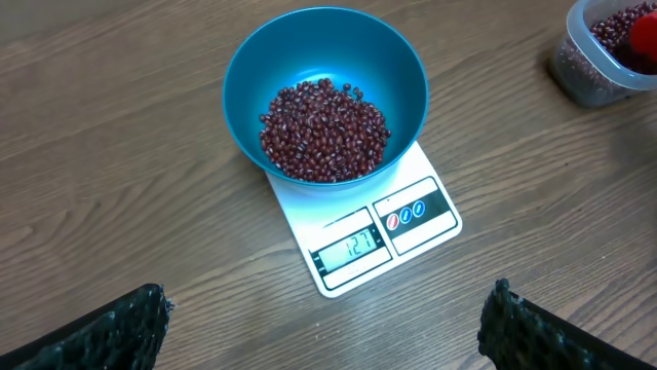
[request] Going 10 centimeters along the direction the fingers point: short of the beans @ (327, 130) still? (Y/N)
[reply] Y
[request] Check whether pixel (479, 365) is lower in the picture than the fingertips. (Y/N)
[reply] Y.
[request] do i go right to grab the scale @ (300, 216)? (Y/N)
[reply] N
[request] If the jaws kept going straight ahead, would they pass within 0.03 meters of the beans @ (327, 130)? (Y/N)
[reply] Y
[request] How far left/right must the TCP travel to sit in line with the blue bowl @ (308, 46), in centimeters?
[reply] For the blue bowl @ (308, 46): 2.1 centimeters left.
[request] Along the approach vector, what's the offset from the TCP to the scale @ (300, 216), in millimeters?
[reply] That'd be 204 millimeters.
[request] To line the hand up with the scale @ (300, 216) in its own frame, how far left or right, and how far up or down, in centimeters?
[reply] It's 2.8 centimeters left and 9.5 centimeters down in the gripper's frame.
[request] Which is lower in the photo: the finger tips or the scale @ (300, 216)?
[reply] In the photo, the finger tips appear lower than the scale @ (300, 216).
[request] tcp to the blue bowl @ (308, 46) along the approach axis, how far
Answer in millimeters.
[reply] 282 millimeters or so.
